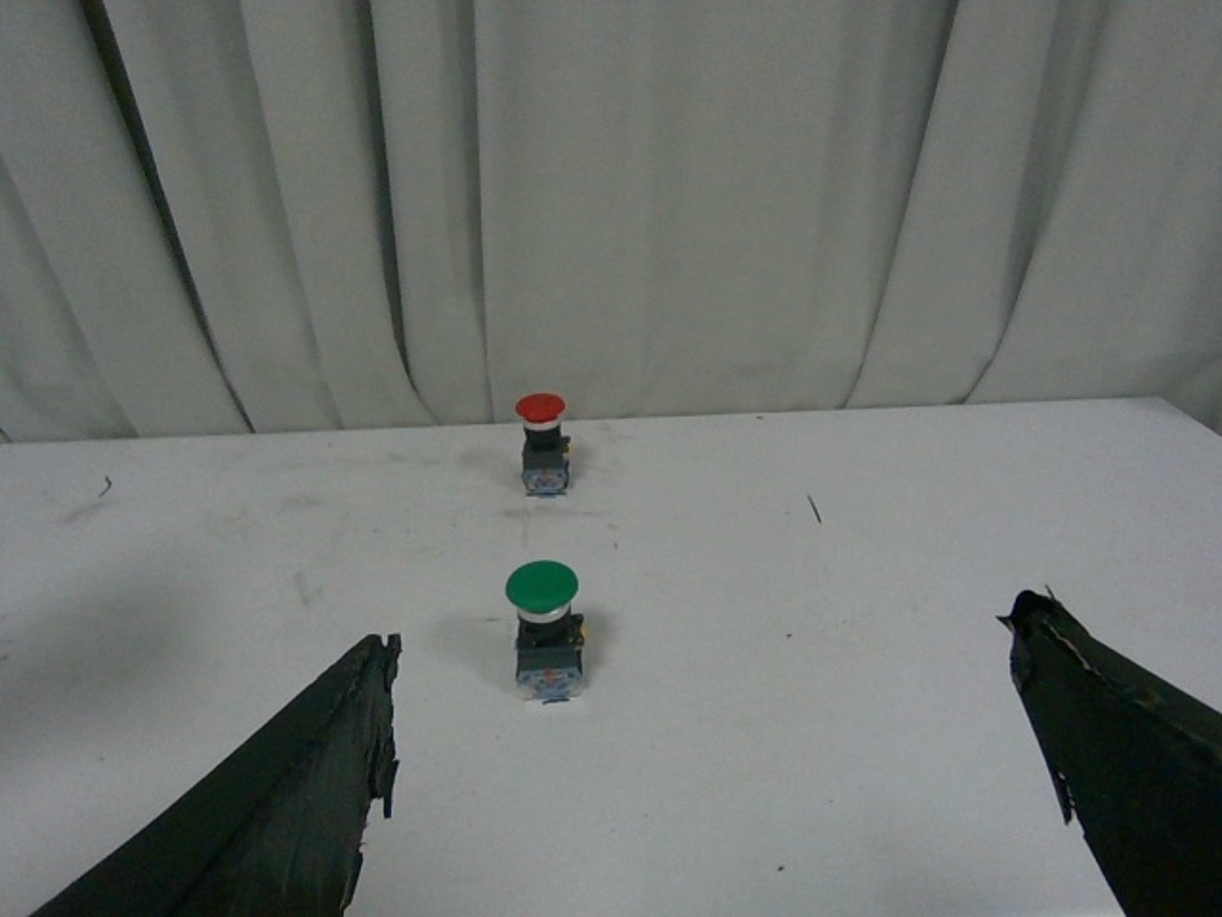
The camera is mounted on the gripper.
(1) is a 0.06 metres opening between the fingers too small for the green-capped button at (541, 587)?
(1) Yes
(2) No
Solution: 2
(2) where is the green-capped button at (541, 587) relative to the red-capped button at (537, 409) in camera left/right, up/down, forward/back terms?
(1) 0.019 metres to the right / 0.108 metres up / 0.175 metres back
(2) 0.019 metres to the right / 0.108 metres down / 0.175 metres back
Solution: 2
